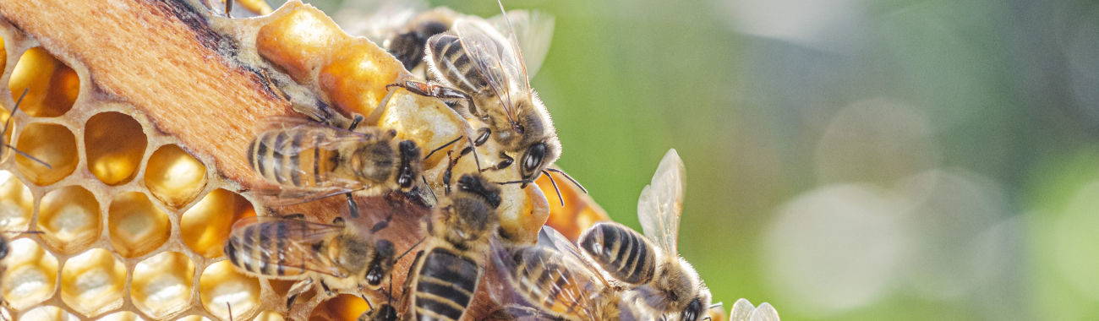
1. Please tell me the depth of the bee at (310, 254) as seen from the camera. Report lengths in cm. Digits only.
9.5
2. What would the bee at (310, 254) measure tip to tip? Report lengths in cm. Digits only.
1.3
